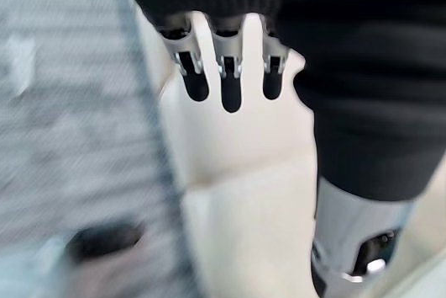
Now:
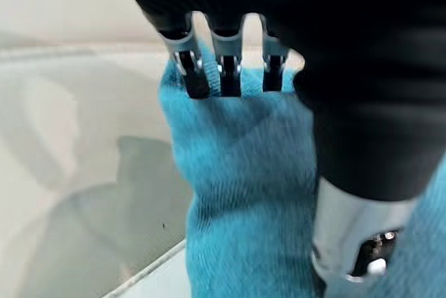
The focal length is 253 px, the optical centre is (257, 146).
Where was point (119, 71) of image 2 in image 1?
hidden
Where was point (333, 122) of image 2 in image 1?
on the gripper
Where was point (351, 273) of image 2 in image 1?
on the gripper
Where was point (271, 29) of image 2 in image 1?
on the gripper
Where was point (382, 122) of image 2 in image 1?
on the gripper
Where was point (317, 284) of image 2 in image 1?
on the gripper
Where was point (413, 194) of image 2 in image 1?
on the gripper
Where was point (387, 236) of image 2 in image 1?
on the gripper
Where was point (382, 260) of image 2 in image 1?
on the gripper
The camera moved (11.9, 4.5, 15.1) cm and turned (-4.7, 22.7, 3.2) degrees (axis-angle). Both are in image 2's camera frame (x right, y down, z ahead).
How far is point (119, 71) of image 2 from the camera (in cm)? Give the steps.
Match in image 1: hidden, so can't triangulate
Estimated depth ~ 18.6 cm
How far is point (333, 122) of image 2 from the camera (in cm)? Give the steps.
Match in image 1: it moves with the camera, so can't triangulate
Estimated depth ~ 6.0 cm
